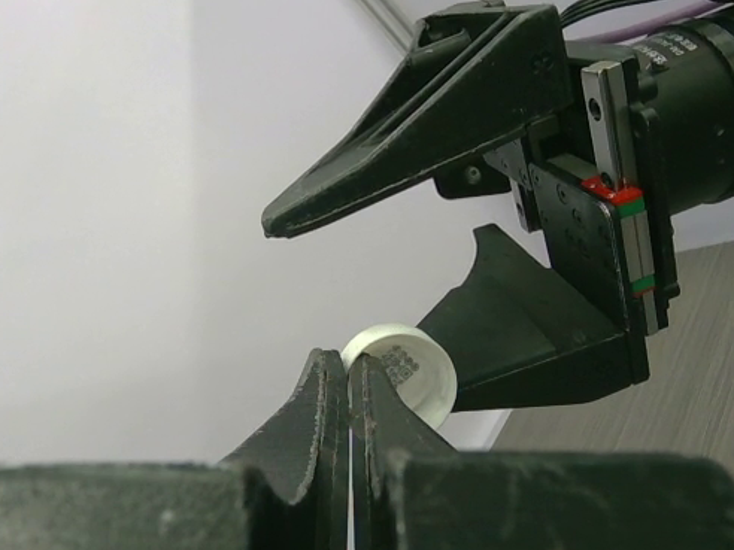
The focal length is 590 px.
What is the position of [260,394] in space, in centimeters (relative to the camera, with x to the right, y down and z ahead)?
(-13.2, 14.8, 72.0)

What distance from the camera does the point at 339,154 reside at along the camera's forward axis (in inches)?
6.02

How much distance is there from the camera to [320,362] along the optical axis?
0.138 m

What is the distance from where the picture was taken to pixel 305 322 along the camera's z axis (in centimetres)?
76.3

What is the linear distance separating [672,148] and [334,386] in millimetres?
123

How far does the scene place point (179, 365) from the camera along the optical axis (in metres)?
0.680

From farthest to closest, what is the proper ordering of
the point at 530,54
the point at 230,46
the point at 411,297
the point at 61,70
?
the point at 411,297 → the point at 230,46 → the point at 61,70 → the point at 530,54

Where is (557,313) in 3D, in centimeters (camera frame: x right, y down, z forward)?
(5.8, 1.2, 17.7)

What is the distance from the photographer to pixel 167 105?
0.705 metres

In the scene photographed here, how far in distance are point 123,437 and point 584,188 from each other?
614mm

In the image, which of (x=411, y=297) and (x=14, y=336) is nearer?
(x=14, y=336)

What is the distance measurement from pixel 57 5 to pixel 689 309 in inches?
32.78

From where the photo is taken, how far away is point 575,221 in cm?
17.6

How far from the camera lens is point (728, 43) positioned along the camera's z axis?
17.3 centimetres

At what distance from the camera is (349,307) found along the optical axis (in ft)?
2.614

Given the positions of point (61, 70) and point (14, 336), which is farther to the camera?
point (61, 70)

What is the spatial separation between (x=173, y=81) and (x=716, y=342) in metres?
0.708

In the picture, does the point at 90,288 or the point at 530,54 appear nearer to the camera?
the point at 530,54

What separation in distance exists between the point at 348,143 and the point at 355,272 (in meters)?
0.653

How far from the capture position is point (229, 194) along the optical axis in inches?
28.77

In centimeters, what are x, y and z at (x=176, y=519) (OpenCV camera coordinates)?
(-1.1, 1.4, 3.3)

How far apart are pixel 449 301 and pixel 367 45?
74.2 centimetres

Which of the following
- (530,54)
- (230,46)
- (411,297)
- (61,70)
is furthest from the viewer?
(411,297)
